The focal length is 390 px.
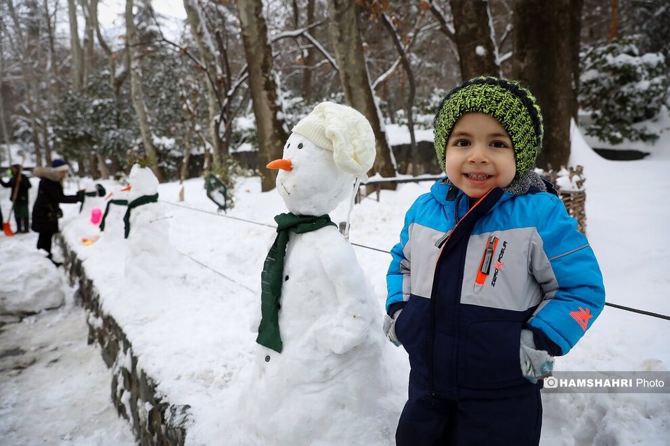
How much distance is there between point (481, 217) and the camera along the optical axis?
4.27 ft

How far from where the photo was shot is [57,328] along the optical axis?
5.10 metres

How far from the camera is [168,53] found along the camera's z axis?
16766 millimetres

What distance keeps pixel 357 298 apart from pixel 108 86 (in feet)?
63.1

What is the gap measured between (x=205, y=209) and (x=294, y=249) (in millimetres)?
6553

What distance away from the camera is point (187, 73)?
1633cm

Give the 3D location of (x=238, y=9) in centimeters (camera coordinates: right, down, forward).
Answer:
(-189, -418, 757)

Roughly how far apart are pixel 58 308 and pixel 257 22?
5999 mm

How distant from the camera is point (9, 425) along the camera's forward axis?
321 cm

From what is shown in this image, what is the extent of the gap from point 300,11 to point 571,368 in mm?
20408

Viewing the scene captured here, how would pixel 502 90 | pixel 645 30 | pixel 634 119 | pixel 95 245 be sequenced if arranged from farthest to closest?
1. pixel 645 30
2. pixel 634 119
3. pixel 95 245
4. pixel 502 90

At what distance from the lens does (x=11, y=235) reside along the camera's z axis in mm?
9648

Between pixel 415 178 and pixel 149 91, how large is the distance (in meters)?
17.2

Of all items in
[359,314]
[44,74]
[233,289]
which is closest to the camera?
[359,314]

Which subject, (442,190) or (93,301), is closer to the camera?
(442,190)

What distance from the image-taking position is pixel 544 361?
1.15 m

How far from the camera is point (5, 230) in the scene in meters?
9.60

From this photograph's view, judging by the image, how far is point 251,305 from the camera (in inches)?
145

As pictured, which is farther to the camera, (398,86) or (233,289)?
(398,86)

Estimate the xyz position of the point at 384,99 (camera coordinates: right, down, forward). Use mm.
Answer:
(2022, -5090, 15922)

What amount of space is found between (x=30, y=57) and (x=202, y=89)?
12381 millimetres

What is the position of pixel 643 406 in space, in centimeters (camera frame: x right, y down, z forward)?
(142, 84, 177)

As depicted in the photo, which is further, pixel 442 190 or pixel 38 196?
pixel 38 196
